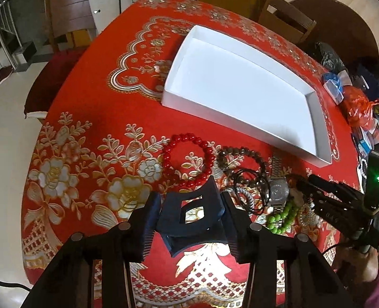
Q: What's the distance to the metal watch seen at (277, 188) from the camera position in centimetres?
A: 19.7 centimeters
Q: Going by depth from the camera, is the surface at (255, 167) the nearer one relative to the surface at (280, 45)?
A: yes
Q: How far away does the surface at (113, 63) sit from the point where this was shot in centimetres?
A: 21.6 centimeters
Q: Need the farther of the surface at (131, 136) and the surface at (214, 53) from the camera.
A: the surface at (214, 53)
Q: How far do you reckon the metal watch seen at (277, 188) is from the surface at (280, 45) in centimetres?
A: 53.4 centimeters
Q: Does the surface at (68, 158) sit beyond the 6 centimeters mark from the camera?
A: yes
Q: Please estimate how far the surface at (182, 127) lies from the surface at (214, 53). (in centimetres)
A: 19.1 centimeters
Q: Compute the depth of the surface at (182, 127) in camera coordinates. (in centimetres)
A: 20.9 centimeters
